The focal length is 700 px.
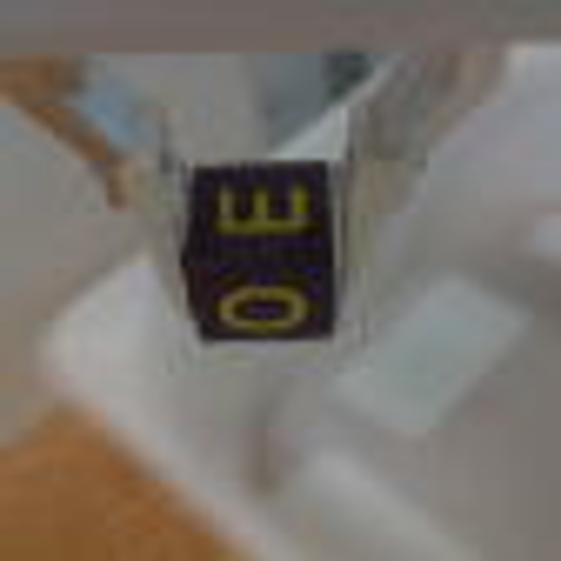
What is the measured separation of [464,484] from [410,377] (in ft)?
0.183

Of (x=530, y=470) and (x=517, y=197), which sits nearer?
(x=530, y=470)

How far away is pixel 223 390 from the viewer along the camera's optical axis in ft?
0.993

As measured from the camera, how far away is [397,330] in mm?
343

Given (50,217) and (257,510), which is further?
(50,217)

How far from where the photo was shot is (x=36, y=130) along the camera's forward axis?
0.302m

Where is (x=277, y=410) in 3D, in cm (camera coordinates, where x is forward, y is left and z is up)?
(32.1, 0.5, -5.9)

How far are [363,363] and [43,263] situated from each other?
0.155 m

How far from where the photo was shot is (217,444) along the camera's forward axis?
0.301m

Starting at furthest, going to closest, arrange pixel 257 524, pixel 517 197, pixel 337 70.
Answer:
pixel 337 70 > pixel 517 197 > pixel 257 524

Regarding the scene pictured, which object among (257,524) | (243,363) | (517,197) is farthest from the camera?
(517,197)

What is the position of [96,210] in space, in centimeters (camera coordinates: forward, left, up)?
(33.1, 8.9, 3.3)

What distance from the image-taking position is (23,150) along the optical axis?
0.300 m

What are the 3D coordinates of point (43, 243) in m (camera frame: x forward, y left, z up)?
(0.318, 0.110, 0.017)

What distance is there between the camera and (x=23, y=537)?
1.021ft

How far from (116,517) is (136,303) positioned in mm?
108

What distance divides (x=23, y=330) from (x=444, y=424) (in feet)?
0.639

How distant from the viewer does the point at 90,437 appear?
0.342m

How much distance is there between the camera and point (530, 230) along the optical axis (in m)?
0.371

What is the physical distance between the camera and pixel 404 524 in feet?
0.911

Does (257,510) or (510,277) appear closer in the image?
(257,510)

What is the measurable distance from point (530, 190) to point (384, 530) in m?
0.203
